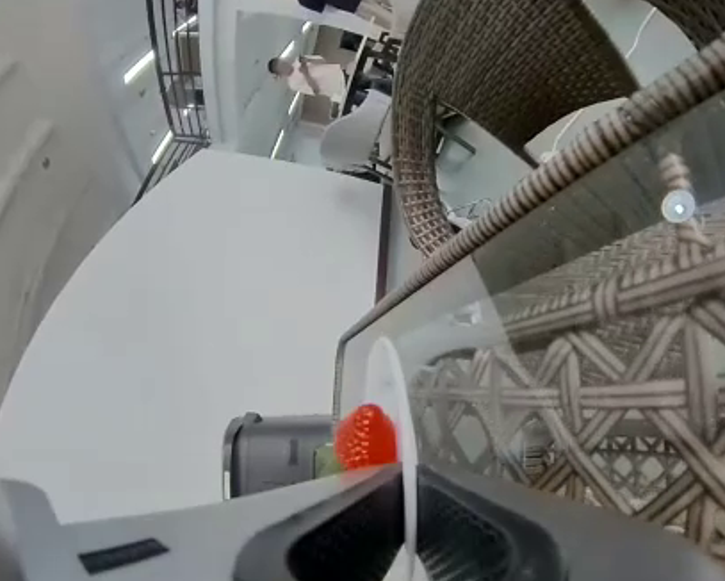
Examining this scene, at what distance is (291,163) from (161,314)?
175.1cm

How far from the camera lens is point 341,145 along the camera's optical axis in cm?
129.8

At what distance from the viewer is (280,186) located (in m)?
2.415

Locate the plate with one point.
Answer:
(405,435)

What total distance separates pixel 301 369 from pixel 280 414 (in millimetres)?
333

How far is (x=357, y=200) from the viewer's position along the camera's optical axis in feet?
8.485

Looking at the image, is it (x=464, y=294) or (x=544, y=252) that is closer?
(x=544, y=252)

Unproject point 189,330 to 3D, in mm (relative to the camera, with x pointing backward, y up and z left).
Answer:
(-1735, -245, 1192)

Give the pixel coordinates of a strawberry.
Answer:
[364, 435]

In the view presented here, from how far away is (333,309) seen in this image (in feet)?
6.832

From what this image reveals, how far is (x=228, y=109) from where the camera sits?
3563 millimetres

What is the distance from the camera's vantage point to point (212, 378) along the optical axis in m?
1.649

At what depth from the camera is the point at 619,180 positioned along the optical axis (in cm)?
5.7

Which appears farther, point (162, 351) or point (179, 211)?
point (179, 211)

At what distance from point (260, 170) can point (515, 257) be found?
277.9 cm

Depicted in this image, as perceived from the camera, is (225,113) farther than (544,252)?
Yes

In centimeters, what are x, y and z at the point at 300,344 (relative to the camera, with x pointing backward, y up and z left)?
(-190.2, -37.9, 44.9)

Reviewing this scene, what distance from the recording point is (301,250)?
2212mm

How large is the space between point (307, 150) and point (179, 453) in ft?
19.967
